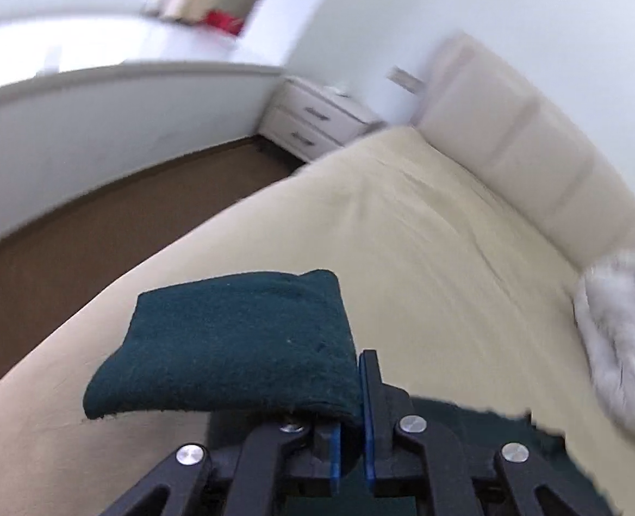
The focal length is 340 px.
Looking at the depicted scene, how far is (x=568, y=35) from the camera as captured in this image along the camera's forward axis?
110.2cm

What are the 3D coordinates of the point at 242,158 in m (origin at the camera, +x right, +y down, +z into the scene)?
(-0.384, -0.500, 1.596)

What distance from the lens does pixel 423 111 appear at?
4.980ft

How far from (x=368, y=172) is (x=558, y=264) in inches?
43.62

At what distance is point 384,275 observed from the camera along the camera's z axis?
1.332 ft

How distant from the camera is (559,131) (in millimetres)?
1252

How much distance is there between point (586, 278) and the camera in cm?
75.6

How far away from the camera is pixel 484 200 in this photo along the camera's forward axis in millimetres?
1227

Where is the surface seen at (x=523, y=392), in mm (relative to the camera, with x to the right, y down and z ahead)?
(287, 190, 376)

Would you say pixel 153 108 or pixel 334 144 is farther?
pixel 334 144

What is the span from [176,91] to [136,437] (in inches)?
45.61

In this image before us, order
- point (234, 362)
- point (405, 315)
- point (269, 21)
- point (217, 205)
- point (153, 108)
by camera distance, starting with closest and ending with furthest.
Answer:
point (234, 362) < point (405, 315) < point (153, 108) < point (217, 205) < point (269, 21)

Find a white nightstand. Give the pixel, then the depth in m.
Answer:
(316, 121), 1.543 m

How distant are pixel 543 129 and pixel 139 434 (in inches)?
71.59

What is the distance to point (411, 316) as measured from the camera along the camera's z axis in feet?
1.226

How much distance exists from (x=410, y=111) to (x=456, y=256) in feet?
4.418

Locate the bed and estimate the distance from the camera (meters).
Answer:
[403, 243], 0.503 meters

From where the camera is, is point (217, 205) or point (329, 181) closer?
point (329, 181)

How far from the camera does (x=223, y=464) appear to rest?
6.5 centimetres
